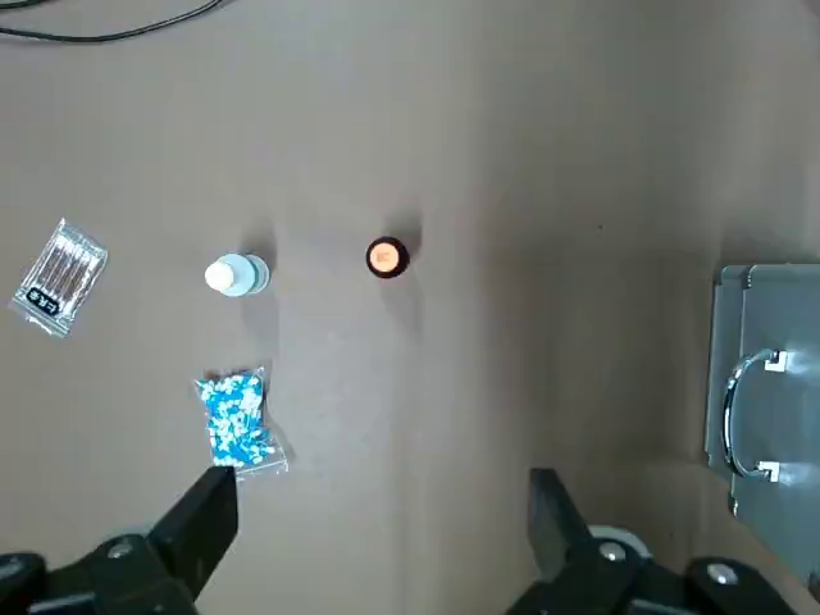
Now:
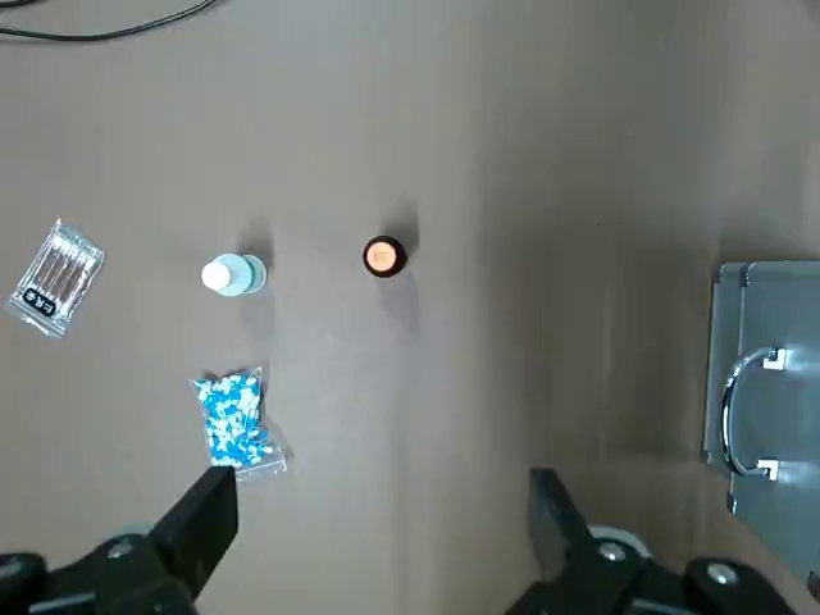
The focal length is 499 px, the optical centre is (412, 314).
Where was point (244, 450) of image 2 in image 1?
[246, 450]
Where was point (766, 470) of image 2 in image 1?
[767, 472]
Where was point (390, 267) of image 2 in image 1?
[392, 268]
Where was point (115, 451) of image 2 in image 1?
[118, 450]
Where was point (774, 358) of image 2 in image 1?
[775, 360]
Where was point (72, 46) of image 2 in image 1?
[76, 47]
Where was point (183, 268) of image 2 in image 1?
[187, 268]
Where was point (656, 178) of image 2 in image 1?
[658, 181]
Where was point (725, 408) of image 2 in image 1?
[727, 409]
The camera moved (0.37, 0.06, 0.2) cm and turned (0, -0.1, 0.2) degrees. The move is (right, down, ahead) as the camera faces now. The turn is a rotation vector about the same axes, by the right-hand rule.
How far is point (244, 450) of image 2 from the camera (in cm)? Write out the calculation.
Same point in image 1: (246, 450)
Lens distortion: small
Without the rotation = (246, 450) rotated by (0, 0.1, -0.2) degrees = (247, 450)
Shift in x = 247 - 244 = 3 px, too small to triangulate
Estimated depth ≈ 62.1 cm
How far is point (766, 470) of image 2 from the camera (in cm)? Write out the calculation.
Same point in image 1: (767, 472)
Lens distortion: small
Without the rotation = (767, 472) rotated by (0, 0.1, -0.2) degrees = (769, 471)
Shift in x = 769 - 766 = 3 px, too small to triangulate
Estimated depth ≈ 42.3 cm
